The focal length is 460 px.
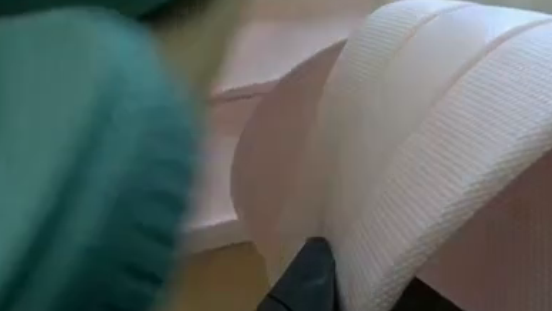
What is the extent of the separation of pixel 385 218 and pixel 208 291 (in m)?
0.197

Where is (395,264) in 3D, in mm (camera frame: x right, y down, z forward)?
(19, 18, 73)

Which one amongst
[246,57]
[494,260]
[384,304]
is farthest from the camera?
[246,57]

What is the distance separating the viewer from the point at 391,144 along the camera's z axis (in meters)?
0.091

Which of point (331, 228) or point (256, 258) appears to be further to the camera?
point (256, 258)

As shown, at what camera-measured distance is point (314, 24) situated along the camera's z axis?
340 millimetres

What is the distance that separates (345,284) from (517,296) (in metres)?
0.080

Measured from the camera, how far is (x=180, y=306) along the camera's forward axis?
0.258m

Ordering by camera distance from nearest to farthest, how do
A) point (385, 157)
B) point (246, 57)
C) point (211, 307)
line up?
point (385, 157) → point (211, 307) → point (246, 57)

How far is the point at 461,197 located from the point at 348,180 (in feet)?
0.114

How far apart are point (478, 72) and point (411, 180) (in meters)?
0.024

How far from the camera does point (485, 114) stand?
0.254 feet

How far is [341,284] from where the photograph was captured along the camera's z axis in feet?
0.273

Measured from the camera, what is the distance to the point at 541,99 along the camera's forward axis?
0.237 ft

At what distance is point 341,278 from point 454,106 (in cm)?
3.8

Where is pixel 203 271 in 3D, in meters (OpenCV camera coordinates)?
(-0.042, 0.068, 0.266)

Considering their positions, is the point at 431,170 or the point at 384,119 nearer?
the point at 431,170

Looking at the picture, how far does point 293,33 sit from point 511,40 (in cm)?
26.5

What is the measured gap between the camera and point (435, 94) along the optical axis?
0.089 metres

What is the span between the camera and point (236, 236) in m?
0.270

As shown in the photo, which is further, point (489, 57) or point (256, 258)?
point (256, 258)

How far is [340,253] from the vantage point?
3.66 inches

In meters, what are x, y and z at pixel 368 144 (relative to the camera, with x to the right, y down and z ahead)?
(0.020, -0.002, 0.100)
